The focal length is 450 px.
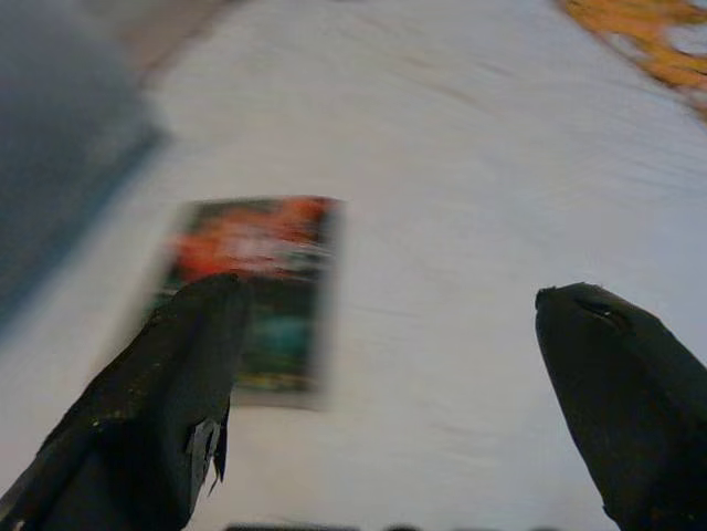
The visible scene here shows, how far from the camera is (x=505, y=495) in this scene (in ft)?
0.900

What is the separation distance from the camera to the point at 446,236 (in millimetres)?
431

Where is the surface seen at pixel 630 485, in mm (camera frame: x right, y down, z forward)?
(41, 34, 69)

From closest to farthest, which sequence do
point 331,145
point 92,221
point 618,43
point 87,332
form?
point 87,332
point 92,221
point 331,145
point 618,43

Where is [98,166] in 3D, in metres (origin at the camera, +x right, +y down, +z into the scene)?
(-0.253, -0.094, 0.425)

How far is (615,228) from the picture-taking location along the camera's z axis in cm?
44.1

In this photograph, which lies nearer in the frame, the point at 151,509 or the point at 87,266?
the point at 151,509

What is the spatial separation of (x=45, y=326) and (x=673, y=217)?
58.0 centimetres

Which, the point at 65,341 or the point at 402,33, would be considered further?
the point at 402,33

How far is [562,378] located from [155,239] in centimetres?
41.0

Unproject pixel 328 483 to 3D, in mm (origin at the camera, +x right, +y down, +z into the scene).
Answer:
(-21, 135, 275)

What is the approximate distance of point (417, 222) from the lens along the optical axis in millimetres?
444

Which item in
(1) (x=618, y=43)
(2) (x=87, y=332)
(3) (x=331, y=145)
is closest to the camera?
(2) (x=87, y=332)

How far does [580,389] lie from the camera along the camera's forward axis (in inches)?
3.25

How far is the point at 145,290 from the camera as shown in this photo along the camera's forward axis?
1.224 ft

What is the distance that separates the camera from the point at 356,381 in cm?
31.7

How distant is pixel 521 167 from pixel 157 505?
52.7 centimetres

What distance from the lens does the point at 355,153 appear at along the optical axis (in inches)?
21.32

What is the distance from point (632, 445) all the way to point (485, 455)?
0.788 ft

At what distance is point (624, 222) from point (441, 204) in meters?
0.182

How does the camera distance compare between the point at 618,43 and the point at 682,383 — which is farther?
the point at 618,43

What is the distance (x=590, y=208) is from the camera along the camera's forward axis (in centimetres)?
46.5

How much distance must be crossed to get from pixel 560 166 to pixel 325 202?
0.944 feet
